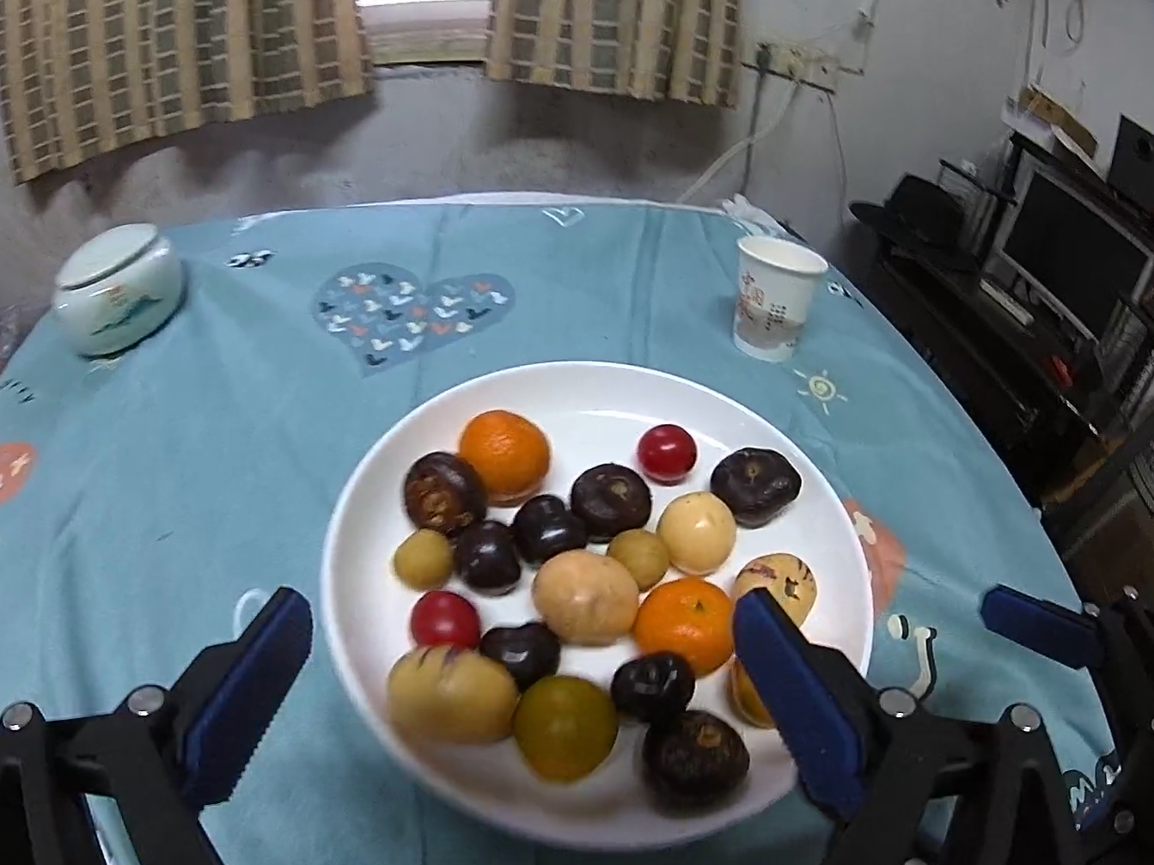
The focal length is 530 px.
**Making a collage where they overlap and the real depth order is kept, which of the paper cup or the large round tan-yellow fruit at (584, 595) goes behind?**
the paper cup

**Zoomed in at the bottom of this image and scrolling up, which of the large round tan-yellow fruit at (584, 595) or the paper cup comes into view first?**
the large round tan-yellow fruit

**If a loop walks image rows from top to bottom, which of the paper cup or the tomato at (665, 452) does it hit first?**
the paper cup

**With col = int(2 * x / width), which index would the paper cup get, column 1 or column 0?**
column 1

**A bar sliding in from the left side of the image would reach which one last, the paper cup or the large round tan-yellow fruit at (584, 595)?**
the paper cup

